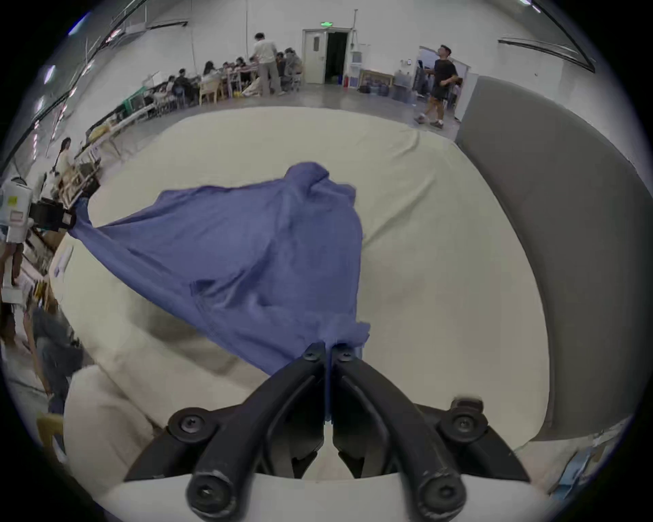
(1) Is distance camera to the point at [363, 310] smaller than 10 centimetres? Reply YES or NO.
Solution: NO
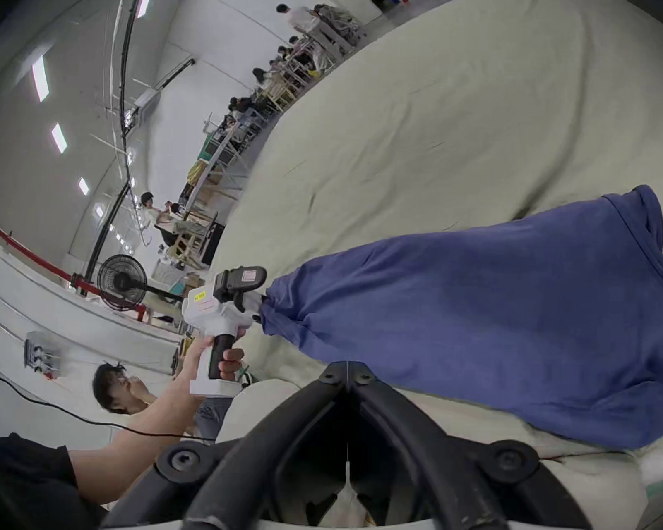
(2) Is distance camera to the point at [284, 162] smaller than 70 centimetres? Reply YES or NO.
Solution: NO
